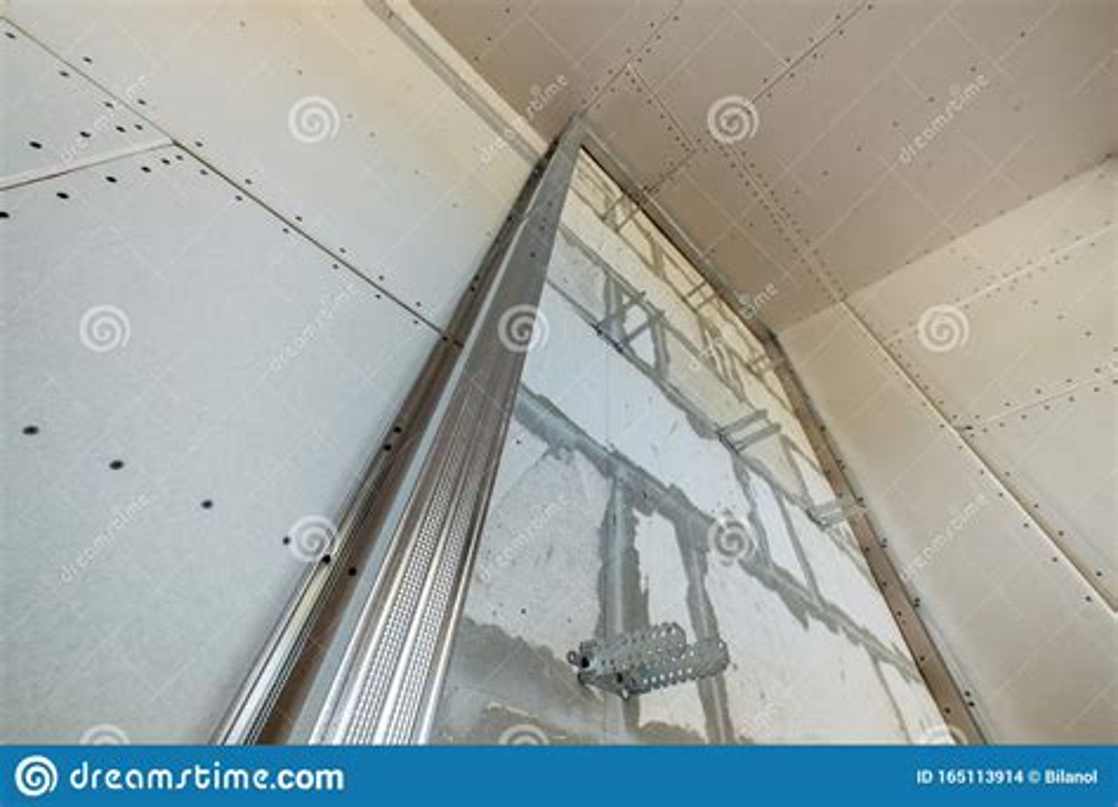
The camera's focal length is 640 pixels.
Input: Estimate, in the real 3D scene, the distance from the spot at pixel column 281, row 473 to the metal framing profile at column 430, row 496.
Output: 0.39 m.
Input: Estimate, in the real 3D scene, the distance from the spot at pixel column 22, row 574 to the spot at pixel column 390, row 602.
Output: 0.71 m.
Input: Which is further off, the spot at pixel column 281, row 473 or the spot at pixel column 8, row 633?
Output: The spot at pixel column 281, row 473.
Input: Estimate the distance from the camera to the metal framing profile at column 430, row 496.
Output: 1.59 m.
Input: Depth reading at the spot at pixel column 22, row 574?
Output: 1.28 m.
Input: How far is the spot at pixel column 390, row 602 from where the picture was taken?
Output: 1.40 m.
